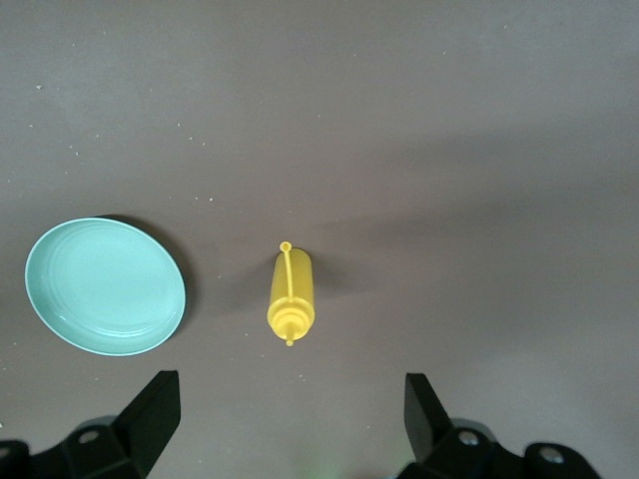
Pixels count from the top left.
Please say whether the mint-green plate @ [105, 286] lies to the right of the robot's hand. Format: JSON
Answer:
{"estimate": false}
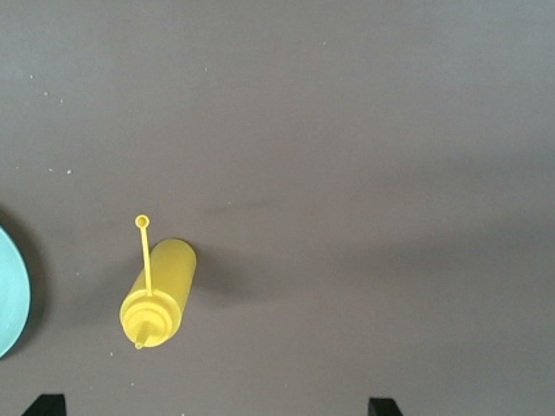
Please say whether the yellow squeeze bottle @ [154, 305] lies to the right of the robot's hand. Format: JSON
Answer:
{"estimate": false}
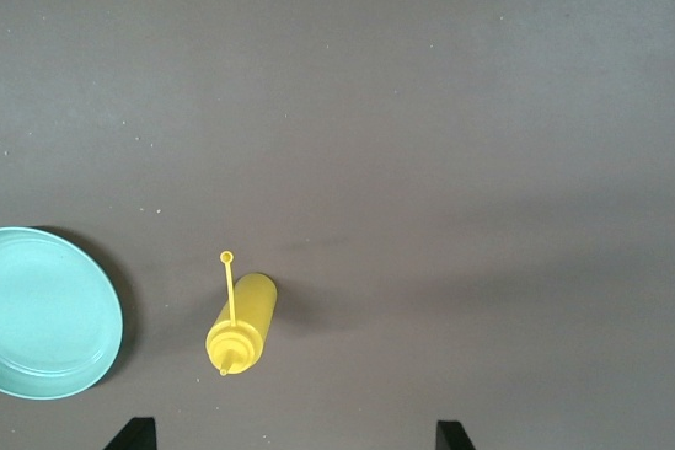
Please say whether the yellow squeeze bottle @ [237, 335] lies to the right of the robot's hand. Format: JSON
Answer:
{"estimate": false}
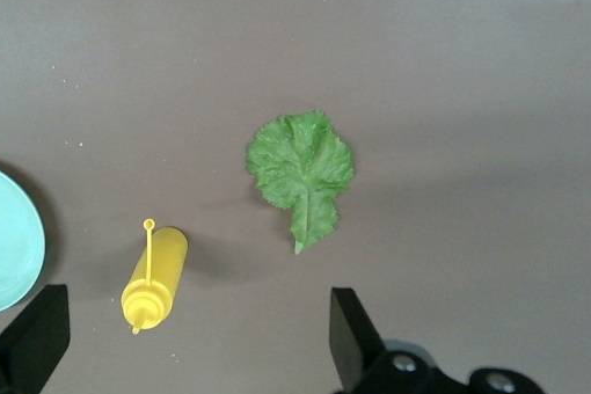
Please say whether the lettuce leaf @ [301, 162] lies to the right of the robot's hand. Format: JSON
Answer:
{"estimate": true}
